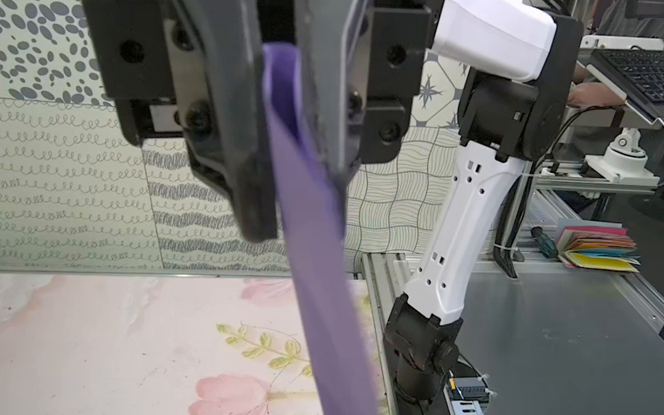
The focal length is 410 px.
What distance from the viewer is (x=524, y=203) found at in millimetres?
773

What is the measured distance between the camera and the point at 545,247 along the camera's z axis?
34.53 inches

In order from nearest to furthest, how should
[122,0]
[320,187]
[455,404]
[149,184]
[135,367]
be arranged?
[320,187] → [122,0] → [455,404] → [135,367] → [149,184]

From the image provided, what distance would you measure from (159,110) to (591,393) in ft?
2.247

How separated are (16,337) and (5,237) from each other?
0.855 feet

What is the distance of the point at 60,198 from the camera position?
775 millimetres

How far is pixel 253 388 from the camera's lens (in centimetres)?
57.3

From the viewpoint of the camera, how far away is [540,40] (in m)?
0.353

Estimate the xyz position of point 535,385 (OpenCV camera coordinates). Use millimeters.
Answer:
(305, 250, 586)

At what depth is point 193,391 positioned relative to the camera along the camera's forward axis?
0.564 m

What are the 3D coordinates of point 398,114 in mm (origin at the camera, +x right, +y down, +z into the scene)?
(24, -31, 147)

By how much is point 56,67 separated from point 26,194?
23.3 centimetres

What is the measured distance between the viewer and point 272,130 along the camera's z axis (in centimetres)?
7.4

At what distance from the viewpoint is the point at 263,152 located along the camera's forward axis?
0.229 ft

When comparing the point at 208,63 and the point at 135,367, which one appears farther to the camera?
the point at 135,367

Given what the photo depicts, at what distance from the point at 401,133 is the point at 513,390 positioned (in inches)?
22.29
